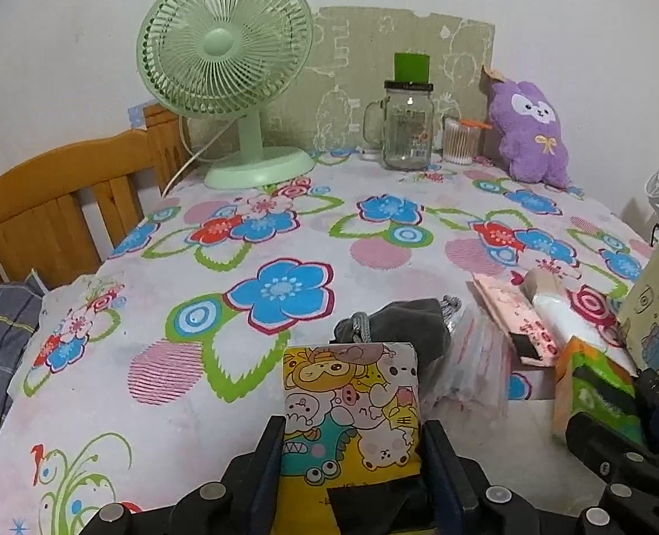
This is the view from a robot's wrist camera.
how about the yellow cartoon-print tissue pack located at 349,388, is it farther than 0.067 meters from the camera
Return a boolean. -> True
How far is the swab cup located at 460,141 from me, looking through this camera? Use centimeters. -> 54.4 centimeters.
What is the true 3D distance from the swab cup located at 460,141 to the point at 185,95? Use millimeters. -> 429 millimeters.
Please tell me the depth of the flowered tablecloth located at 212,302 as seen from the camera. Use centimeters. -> 25.8 centimeters.
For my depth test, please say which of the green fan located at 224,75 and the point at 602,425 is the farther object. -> The green fan located at 224,75.
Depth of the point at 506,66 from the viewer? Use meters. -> 0.529 meters.
